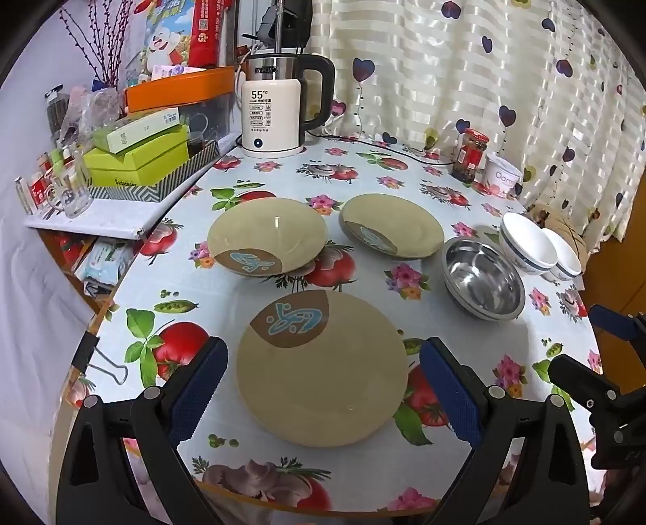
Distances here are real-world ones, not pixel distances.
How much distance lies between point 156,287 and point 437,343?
0.948ft

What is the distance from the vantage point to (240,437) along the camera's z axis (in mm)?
159

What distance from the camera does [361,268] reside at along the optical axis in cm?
29.2

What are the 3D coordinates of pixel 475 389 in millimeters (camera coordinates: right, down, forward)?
(54, 41, 68)

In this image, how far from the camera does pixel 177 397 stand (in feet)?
0.215

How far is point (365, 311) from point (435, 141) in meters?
0.601

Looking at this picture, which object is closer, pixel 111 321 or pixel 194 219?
pixel 111 321

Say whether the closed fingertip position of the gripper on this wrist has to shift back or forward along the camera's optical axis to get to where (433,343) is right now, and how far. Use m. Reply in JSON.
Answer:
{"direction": "back", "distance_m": 0.029}

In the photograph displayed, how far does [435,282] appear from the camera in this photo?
285mm

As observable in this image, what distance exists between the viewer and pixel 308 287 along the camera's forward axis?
0.267 meters

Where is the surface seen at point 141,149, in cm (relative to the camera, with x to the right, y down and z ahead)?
(-31.9, -21.6, 31.7)

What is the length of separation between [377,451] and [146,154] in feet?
1.763

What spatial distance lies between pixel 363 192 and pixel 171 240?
31.6cm

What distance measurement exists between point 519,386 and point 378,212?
12.07 inches

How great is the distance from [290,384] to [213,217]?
10.44 inches

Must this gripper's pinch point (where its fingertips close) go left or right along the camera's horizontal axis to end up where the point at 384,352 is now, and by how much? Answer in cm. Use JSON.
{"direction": "right", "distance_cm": 5.7}

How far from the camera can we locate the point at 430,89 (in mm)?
483

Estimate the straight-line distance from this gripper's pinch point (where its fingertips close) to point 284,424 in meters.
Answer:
0.094

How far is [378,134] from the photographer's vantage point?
61.3 cm

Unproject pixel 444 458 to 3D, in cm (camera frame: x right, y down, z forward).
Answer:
(10.6, 16.2, 14.9)

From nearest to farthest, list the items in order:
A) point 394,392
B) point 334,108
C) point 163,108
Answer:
point 394,392 < point 163,108 < point 334,108

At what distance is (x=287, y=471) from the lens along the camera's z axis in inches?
5.65

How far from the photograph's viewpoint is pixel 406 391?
196 mm

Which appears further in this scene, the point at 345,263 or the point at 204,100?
the point at 204,100

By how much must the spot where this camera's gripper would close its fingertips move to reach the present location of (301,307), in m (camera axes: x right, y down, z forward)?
(-0.019, 0.000, 0.107)

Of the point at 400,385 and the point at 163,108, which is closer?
the point at 400,385

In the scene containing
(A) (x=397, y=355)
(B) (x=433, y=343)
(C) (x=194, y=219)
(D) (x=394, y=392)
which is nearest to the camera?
(B) (x=433, y=343)
